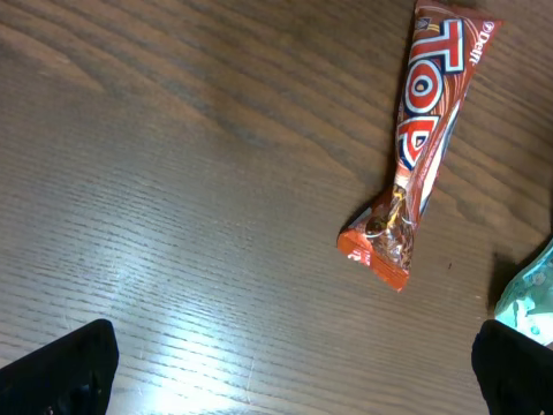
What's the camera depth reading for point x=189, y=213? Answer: Around 240 mm.
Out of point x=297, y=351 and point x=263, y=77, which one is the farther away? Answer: Point x=297, y=351.
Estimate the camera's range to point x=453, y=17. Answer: Around 212 mm.
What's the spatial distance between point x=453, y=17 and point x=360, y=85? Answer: Around 65 mm.
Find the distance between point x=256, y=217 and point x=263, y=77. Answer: Around 87 mm.
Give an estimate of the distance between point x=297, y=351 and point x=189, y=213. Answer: Around 126 mm.
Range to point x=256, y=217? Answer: Around 246 mm.
